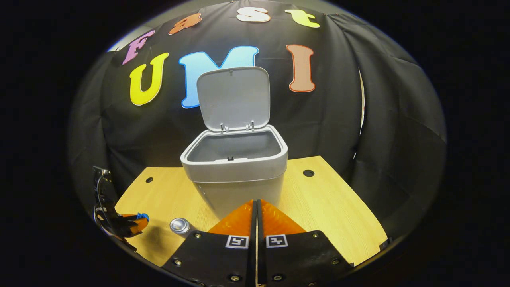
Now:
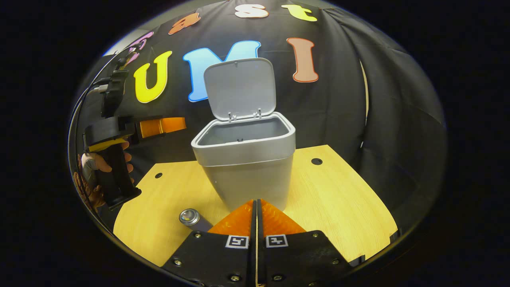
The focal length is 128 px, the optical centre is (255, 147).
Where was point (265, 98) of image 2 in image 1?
[259, 110]
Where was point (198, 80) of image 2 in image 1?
[192, 86]
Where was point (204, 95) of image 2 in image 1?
[196, 102]
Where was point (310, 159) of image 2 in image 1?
[302, 171]
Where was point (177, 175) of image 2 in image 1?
[167, 181]
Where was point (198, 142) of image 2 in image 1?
[188, 157]
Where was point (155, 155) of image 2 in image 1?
[147, 158]
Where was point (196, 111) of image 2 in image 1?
[188, 117]
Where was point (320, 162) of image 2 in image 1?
[312, 173]
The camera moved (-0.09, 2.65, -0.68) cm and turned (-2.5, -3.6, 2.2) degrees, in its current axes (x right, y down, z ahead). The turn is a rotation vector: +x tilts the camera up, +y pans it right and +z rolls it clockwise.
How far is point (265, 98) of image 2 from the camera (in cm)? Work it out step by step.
In image 1: (259, 110)
Lens distortion: too large to triangulate
Estimated depth ≈ 32.4 cm
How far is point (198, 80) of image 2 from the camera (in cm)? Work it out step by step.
In image 1: (192, 86)
Lens distortion: too large to triangulate
Estimated depth ≈ 42.9 cm
